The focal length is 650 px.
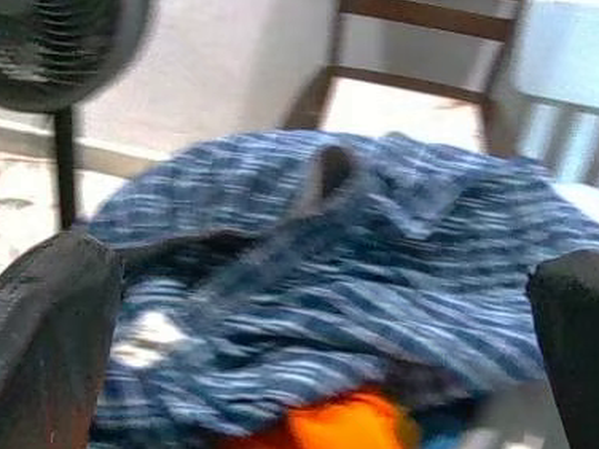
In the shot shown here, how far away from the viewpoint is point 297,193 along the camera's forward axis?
454 millimetres

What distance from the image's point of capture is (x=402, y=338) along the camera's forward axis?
38.6cm

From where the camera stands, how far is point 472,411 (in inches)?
16.52

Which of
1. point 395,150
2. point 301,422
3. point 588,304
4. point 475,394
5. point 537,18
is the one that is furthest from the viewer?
point 537,18

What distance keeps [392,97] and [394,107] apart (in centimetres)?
4.8

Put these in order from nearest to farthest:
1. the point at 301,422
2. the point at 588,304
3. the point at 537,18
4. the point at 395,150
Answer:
the point at 588,304 < the point at 301,422 < the point at 395,150 < the point at 537,18

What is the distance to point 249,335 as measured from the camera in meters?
0.39

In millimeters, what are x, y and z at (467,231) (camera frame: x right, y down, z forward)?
(134, 6, 528)

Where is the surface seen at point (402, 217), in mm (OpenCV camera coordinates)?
(73, -5, 471)

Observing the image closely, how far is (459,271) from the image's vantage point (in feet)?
1.72

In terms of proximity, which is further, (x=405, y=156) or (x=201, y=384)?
(x=405, y=156)

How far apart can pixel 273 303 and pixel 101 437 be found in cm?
13.8

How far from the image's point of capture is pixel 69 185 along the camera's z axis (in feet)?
2.89

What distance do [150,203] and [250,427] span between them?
19.6cm

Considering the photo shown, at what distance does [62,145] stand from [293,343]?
0.59m

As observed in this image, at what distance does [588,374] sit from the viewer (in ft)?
0.28

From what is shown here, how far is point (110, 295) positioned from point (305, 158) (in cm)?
38.1

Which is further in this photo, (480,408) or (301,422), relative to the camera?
(480,408)

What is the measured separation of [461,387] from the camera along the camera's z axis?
1.299ft

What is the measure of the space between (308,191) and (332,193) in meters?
0.02

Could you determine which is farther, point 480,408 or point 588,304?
point 480,408

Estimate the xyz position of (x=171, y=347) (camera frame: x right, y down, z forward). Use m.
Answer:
(-0.076, 0.072, 0.377)

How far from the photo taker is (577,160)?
1.38 metres
